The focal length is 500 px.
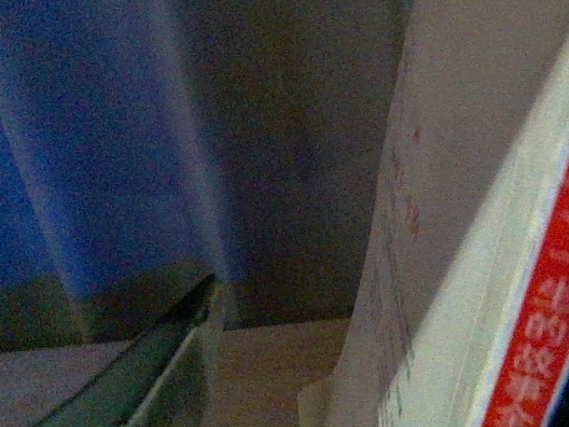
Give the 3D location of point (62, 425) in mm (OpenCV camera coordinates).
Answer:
(-28, 27, 66)

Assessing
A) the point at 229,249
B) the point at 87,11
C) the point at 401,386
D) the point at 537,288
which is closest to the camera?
the point at 537,288

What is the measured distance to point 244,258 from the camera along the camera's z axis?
0.441 metres

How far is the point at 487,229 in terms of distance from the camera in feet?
0.208

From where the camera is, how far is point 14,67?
1.257 ft

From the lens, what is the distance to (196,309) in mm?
88

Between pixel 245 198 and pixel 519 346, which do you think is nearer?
pixel 519 346

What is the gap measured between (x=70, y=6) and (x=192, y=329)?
35.9 cm

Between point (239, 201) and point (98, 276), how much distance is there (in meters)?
0.148

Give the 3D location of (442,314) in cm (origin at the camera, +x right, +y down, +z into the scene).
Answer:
(2.3, 1.5, 7.2)

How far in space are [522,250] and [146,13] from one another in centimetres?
36.5

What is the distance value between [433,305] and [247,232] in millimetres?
362

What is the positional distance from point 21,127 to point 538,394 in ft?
1.397

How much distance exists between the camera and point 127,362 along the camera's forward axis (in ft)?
0.249

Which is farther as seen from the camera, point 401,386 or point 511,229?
point 401,386

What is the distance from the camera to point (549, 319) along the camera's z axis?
0.193 ft

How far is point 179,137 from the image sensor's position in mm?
402

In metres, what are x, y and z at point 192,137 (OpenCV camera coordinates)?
(-0.073, -0.061, 0.401)

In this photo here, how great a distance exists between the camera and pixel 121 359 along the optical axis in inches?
3.04

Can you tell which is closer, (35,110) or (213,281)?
(213,281)

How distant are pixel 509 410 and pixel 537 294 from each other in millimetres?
17

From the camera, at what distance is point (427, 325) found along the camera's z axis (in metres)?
0.076

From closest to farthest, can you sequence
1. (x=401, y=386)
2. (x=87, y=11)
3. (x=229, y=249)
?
(x=401, y=386)
(x=87, y=11)
(x=229, y=249)
